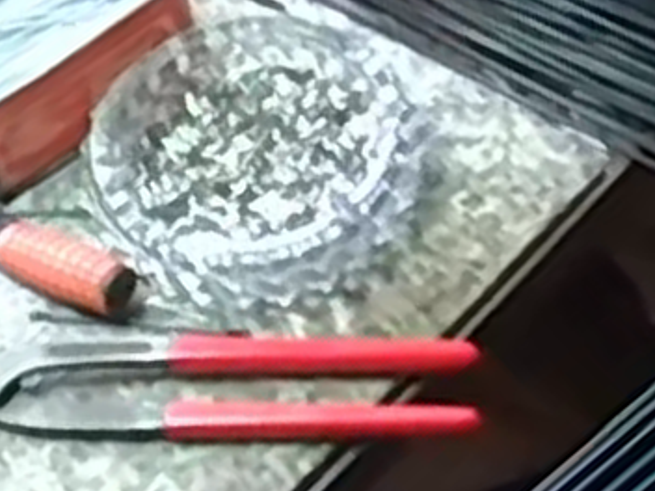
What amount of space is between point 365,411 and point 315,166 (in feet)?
0.356

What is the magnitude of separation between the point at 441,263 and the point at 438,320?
0.025 metres

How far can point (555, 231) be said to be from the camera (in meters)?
0.543

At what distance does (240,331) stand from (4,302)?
92mm

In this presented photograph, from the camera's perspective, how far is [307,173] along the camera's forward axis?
0.553 m

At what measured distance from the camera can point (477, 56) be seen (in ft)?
1.980

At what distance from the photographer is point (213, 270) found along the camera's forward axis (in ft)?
1.696

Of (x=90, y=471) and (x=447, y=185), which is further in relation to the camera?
(x=447, y=185)

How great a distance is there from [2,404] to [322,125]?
162 millimetres

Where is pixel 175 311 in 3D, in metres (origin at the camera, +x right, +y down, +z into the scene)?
(-0.057, 0.025, 0.539)

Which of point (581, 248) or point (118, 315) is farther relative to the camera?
point (581, 248)

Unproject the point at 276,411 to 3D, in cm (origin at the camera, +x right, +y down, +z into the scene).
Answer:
(-1.8, 5.8, 50.4)

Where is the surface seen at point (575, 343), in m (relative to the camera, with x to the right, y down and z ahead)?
(0.220, 0.086, 1.267)

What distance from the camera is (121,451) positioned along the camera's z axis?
1.655ft

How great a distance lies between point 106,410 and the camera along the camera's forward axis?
0.512 m

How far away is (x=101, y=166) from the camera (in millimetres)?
547

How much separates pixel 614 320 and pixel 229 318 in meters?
0.770

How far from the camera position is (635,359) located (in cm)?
125.4

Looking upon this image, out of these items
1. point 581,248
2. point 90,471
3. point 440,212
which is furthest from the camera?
point 581,248

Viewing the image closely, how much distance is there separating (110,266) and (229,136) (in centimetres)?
7.7

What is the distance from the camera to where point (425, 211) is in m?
0.553

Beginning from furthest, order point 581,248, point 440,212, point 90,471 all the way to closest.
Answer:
point 581,248 > point 440,212 > point 90,471
